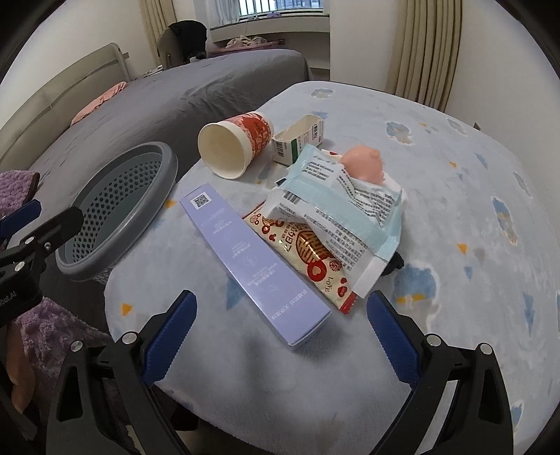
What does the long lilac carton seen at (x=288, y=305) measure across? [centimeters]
Maybe 3.0 cm.

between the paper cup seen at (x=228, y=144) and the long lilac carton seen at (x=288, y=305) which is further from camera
The paper cup lies farther out.

